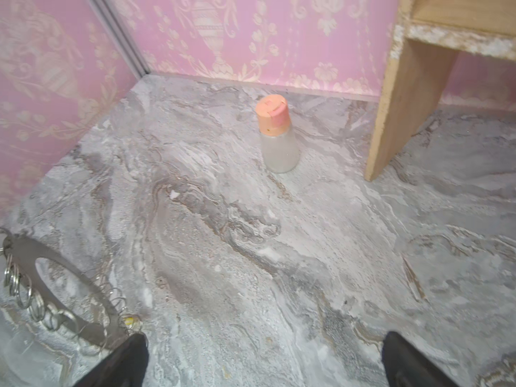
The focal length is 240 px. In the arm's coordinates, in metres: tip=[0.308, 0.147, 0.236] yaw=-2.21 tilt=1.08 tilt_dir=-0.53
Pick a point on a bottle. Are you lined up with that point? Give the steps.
Bottle: at (277, 137)
Spot straight below the gripper: (300, 371)
Gap right in the image ≈ -0.001 m
Gap up in the image ≈ 0.282 m
Image right, in the arm's axes = (cos(yaw), sin(yaw)) = (cos(-2.21), sin(-2.21)) = (-0.597, -0.803)
Image up, in the arm's axes = (-sin(yaw), cos(yaw)) = (0.803, -0.597)
Move = gap right × image right + gap up × image up = -0.001 × (-0.597, -0.803) + 0.282 × (0.803, -0.597) = (0.227, -0.168) m
Target = tip + move = (0.308, 0.147) + (0.227, -0.168) = (0.535, -0.021) m
Distance to move = √(0.227² + (-0.168)²) = 0.282 m
Lined up (within 0.02 m)? 0.282 ≥ 0.02, so no
